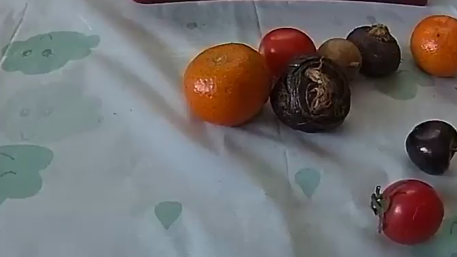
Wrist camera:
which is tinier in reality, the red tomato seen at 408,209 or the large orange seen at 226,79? the red tomato
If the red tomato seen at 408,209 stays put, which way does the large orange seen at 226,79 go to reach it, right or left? right
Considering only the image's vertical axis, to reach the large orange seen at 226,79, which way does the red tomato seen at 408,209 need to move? up
